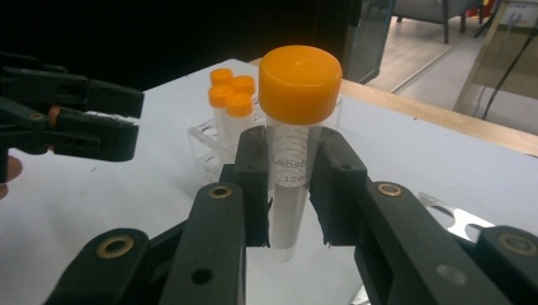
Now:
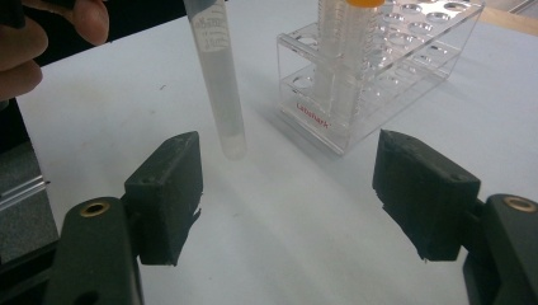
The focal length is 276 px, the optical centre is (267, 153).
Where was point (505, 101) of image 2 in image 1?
[370, 164]
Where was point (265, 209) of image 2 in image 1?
hidden
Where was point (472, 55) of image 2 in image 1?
[351, 129]
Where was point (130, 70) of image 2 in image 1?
hidden
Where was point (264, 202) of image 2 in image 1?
hidden
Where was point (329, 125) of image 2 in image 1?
hidden
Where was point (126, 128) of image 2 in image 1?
[54, 211]
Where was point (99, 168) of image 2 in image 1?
[22, 253]
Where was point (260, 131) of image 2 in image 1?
[180, 204]
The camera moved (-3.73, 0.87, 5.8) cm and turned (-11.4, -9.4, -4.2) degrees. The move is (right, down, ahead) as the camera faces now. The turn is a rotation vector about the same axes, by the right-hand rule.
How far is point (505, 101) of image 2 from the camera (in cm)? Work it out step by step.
Match in image 1: (370, 164)
Lens distortion: small
With the camera's turn undone = (370, 164) rotated by (11.4, 9.4, 4.2) degrees = (428, 117)
Parallax in x = 428 - 505 = -77 px
Pixels from centre = 428 - 267 = 161 px
Depth = (focal length * move right - pixels from centre * move ahead) / parallax = (276 * (-3.73) - 161 * 5.8) / (-77) = (-1029.48 - 933.8) / (-77) = -1963.28 / (-77) = 25.5 cm
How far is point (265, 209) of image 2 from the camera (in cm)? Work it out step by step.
Match in image 1: hidden, so can't triangulate
Estimated depth: about 19.4 cm
